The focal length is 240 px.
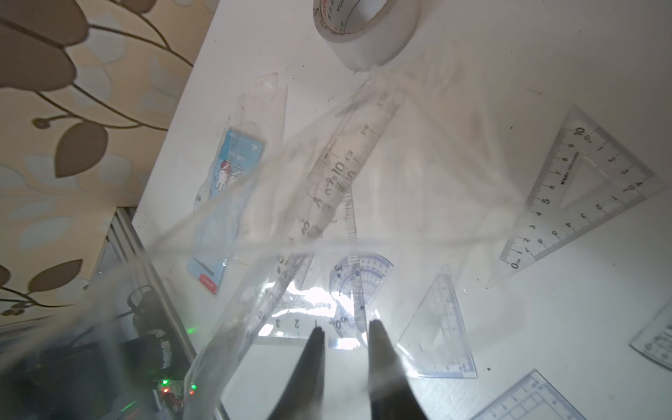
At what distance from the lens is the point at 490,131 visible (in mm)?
192

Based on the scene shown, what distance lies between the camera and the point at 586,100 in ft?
0.544

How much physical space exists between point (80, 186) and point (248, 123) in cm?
39.2

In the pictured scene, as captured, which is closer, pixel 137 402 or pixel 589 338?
pixel 589 338

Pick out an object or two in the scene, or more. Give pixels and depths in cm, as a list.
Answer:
- tape roll (363,32): 20.5 cm
- hazy sleeve (436,153): 21.1 cm
- ruler (342,163): 25.6 cm

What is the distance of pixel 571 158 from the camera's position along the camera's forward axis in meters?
0.167

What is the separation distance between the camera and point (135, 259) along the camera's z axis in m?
0.453

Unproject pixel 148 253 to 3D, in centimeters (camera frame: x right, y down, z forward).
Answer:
(-36.0, 8.3, 43.8)

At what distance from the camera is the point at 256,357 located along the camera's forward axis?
0.964 feet

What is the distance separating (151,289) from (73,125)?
29.2cm

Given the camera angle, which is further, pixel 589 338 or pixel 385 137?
pixel 385 137

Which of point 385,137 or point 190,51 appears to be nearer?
point 385,137

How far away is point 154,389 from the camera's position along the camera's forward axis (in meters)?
0.345

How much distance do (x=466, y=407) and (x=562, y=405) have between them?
0.203 feet

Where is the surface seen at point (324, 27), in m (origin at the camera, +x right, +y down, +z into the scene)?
(-0.016, -0.159, 0.225)

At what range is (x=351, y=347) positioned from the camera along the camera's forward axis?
0.769 feet

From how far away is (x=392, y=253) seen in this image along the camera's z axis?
8.77 inches

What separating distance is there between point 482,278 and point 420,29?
0.219 meters
